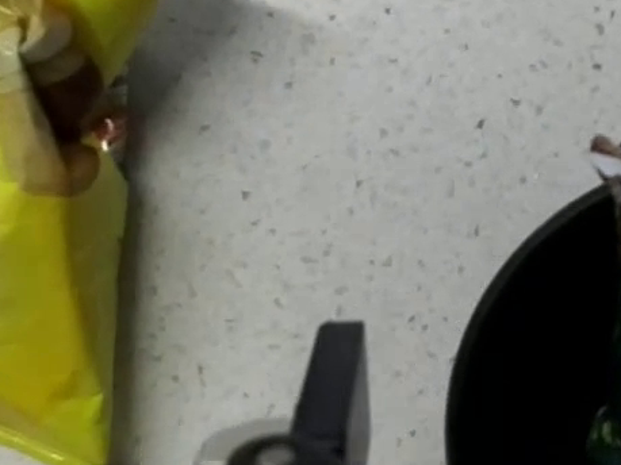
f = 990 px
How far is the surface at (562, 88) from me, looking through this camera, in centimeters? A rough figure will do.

Its depth is about 26 centimeters.

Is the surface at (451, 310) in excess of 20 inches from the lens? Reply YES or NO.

NO

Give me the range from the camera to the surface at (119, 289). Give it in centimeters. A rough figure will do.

Roughly 29 centimeters.

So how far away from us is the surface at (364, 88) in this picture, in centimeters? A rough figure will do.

27 centimeters or so.

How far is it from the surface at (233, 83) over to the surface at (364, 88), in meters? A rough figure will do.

I get 0.04 meters.

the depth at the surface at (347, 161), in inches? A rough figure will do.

The depth is 11 inches.

